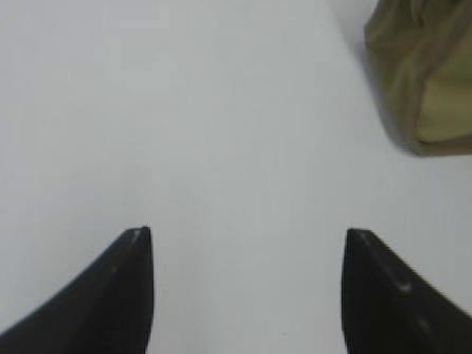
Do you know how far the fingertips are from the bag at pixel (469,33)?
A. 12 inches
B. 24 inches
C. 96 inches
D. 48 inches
A.
